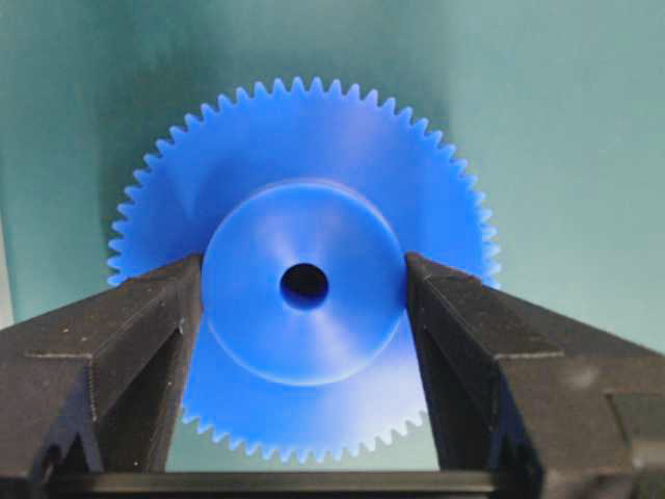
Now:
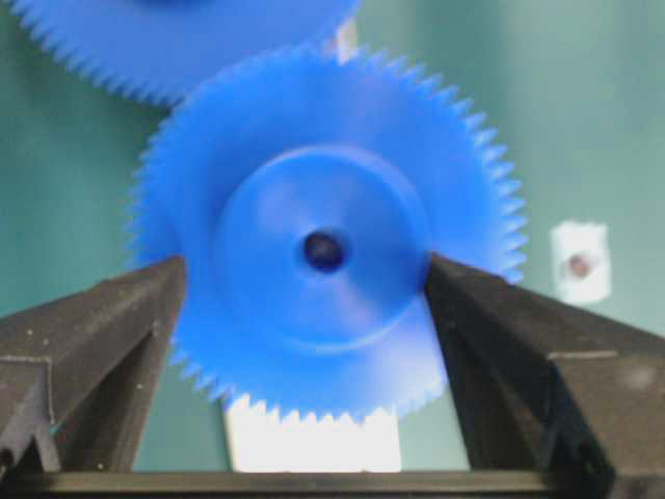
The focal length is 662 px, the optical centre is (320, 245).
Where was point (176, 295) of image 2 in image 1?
moved
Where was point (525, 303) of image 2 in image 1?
on the gripper
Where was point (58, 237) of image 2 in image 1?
out of view
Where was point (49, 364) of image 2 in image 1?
on the gripper
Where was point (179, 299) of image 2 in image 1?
moved
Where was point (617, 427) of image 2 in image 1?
on the gripper
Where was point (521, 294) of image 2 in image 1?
on the gripper
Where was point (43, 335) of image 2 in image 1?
on the gripper
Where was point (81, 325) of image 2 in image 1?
on the gripper
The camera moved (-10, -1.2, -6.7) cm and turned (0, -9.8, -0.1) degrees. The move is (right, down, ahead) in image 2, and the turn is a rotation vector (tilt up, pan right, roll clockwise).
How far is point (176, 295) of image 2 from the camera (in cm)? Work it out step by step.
Same point in image 1: it moved, so can't triangulate
Estimated depth ≈ 16.0 cm
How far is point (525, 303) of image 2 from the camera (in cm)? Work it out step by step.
Same point in image 1: it moves with the camera, so can't triangulate
Estimated depth ≈ 12.0 cm
